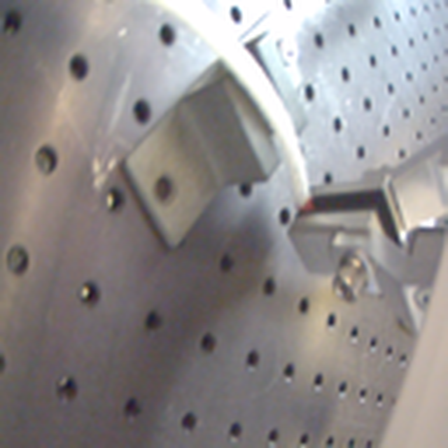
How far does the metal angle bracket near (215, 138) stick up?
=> About 2.8 cm
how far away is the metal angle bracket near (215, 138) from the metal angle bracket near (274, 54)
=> About 3.0 cm
